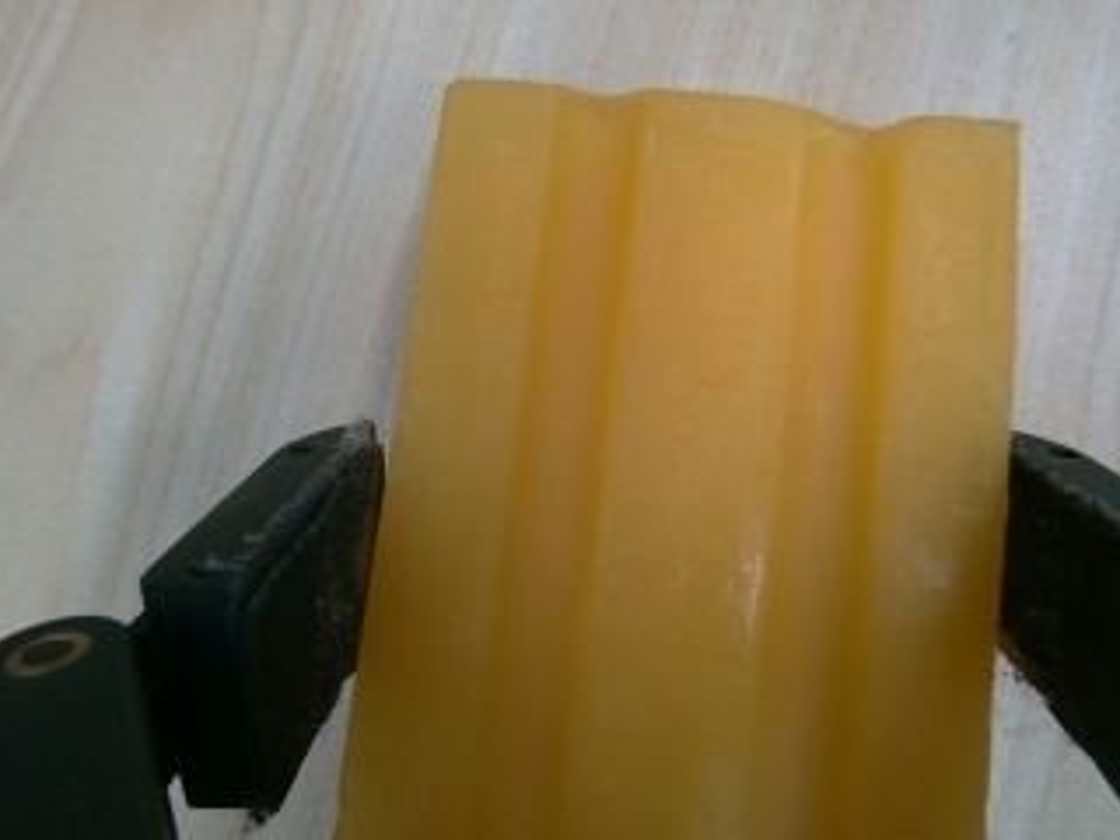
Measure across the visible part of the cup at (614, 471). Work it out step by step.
Real size ≈ 6.3 cm
Edge pixels: (392, 457), (1007, 497)
Size in pixels = √((1007 - 392)² + (497 - 457)²) = 616 px
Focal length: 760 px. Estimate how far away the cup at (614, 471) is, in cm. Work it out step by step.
Distance from the camera = focal length × real size / size in pixels = 760 × 6.3 / 616 = 7.8 cm
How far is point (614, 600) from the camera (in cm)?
7.4
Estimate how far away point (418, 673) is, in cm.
7.6
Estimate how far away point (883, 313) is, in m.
0.087
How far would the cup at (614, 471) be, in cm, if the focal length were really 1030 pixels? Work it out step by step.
Distance from the camera = focal length × real size / size in pixels = 1030 × 6.3 / 616 = 10.5 cm
